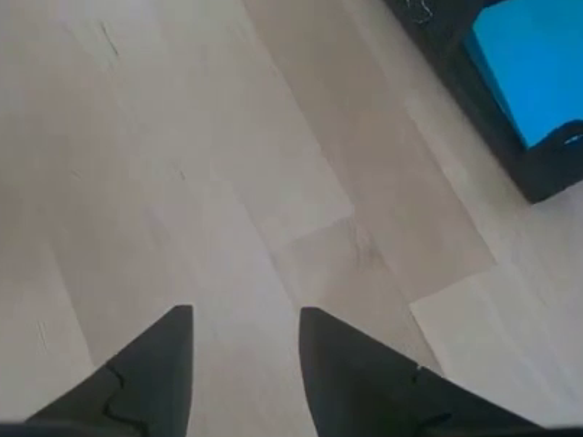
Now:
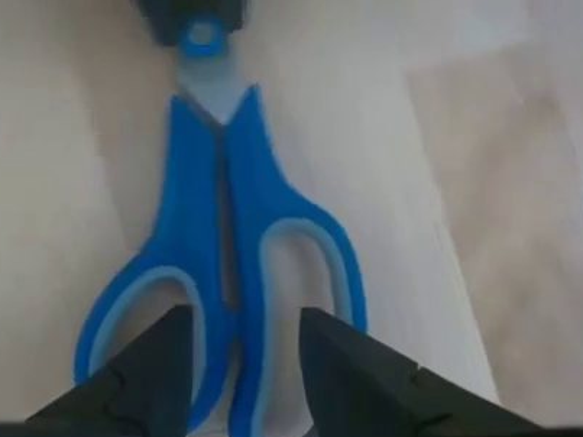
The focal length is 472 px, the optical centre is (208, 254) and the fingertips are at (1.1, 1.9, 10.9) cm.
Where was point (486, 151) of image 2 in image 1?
[333, 291]
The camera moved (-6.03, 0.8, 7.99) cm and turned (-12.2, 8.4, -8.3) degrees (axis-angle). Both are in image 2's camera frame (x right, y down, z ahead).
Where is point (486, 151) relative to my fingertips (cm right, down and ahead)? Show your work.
In image 1: (333, 291)
Lens distortion: small
With the camera's turn undone = (333, 291) rotated by (12.2, -8.4, 8.3) degrees = (262, 203)
Disparity in x = 262 - 486 = -224 px
Pixels from centre = 262 - 208 = 54 px
Depth = (focal length * move right - pixels from centre * move ahead) / disparity = (472 * (-6.03) - 54 * 7.99) / (-224) = (-2846.16 - 431.46) / (-224) = -3277.62 / (-224) = 14.6 cm
Right of the camera = (x - centre x) * depth / focal length = (486 - 208) * 14.6 / 472 = 8.6 cm
Down from the camera = (y - centre y) * depth / focal length = (151 - 254) * 14.6 / 472 = -3.2 cm
From the fingertips = (right, down, depth) - fingertips = (8.6, -3.2, 14.6) - (1.1, 1.9, 10.9) = (7.5, -5.1, 3.7) cm
Between the fingers? no
